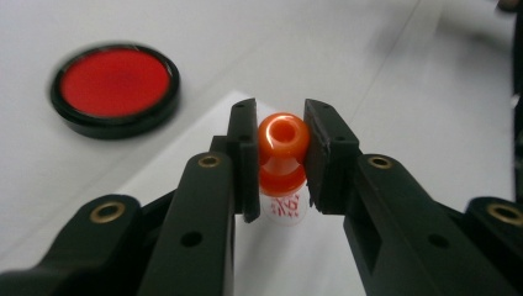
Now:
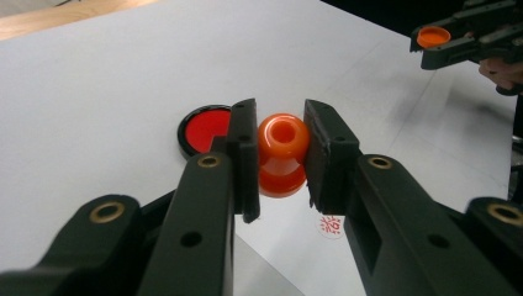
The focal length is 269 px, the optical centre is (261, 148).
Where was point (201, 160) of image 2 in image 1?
on the gripper
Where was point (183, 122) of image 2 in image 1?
[59, 70]
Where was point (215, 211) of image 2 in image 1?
on the gripper
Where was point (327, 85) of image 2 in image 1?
[285, 18]
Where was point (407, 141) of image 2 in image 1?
[388, 83]
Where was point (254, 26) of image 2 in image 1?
out of view
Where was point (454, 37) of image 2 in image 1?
out of view
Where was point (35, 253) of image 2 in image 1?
out of view
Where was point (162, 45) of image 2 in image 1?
out of view
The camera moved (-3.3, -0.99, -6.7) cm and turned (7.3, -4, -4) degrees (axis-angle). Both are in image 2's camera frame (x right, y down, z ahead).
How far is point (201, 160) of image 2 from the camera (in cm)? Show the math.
Match in image 1: it moves with the camera, so can't triangulate
Depth by eye ≈ 7.5 cm
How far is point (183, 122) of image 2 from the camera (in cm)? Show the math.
Match in image 1: (59, 70)
Lens distortion: small
With the camera's turn undone = (59, 70) rotated by (-7.3, 4, 4) degrees = (97, 97)
Parallax in x = 97 − 183 = -86 px
Pixels from centre = 97 − 261 = -164 px
Depth = (focal length × move right − pixels from centre × move ahead) ÷ parallax = (269 × (-3.3) − (-164) × (-6.7)) ÷ (-86) = (-887.7 − 1098.8) ÷ (-86) = -1986.5 ÷ (-86) = 23.1 cm
